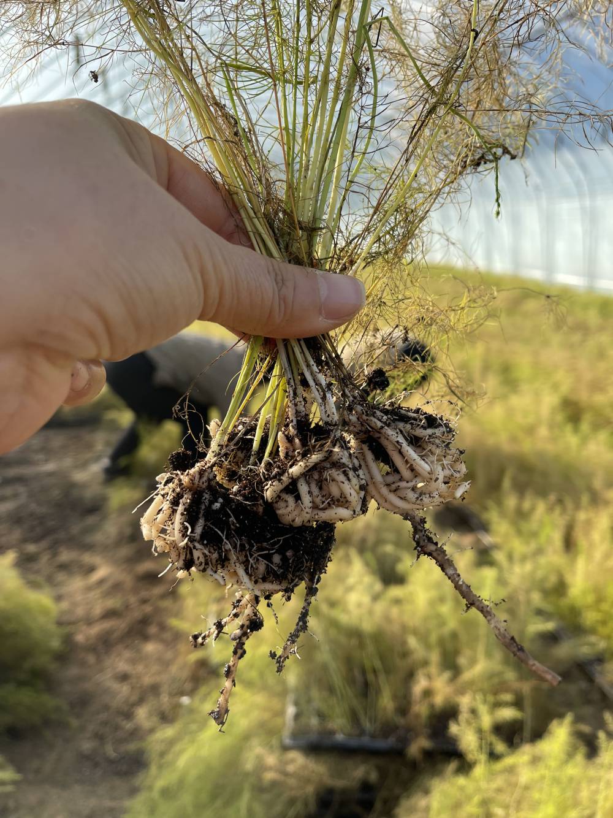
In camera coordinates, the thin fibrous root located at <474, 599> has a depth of 234 millimeters.
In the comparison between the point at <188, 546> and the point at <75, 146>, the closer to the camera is the point at <75, 146>.
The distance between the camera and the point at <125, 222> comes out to 184 millimeters.
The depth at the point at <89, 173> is 181 millimeters.
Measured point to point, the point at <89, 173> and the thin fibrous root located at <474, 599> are 162 millimeters apart.
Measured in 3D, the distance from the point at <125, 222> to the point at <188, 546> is 90 millimeters.
